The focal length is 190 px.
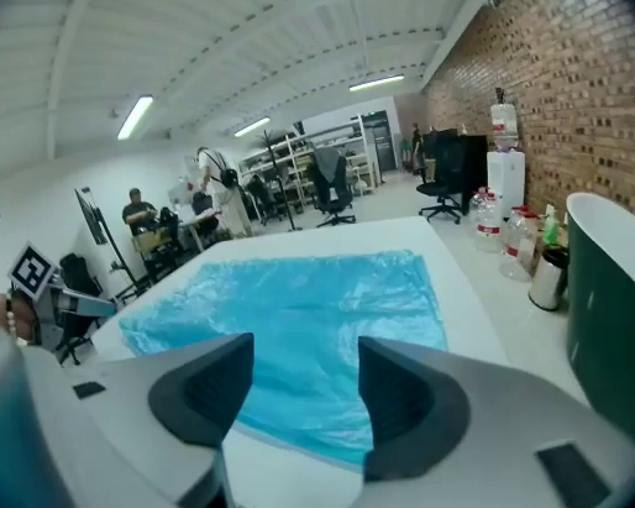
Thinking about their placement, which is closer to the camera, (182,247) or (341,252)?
(341,252)

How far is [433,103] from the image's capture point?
292.4cm

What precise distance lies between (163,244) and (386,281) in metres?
3.143

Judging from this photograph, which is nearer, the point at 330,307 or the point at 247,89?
the point at 330,307

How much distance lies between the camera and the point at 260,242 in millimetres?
605

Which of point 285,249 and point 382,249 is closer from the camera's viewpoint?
point 382,249

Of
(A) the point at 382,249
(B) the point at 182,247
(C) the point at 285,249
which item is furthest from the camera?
(B) the point at 182,247

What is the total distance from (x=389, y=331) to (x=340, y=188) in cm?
225.7

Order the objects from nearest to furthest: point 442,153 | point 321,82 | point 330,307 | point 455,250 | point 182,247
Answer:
point 330,307, point 455,250, point 442,153, point 182,247, point 321,82

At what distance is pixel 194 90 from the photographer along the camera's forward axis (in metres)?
2.108

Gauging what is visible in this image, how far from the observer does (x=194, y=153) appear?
364.6 centimetres

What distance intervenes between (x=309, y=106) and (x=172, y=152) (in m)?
3.548

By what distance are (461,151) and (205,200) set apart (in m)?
4.232

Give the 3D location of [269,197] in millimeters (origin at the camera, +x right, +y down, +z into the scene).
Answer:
(-1044, -1261, 3905)

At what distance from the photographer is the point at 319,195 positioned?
2.348 meters

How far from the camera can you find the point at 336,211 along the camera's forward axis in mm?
2424

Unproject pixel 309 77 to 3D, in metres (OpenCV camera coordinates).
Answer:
(-0.103, -3.596, 2.901)

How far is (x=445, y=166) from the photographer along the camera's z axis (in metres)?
2.002

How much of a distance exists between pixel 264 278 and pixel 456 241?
1.958 metres

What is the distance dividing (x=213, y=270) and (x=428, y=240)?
0.528m

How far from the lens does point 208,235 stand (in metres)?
3.262

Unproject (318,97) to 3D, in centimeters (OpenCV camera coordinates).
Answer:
(7.3, -391.8, 379.9)

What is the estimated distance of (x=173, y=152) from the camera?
3.173 meters
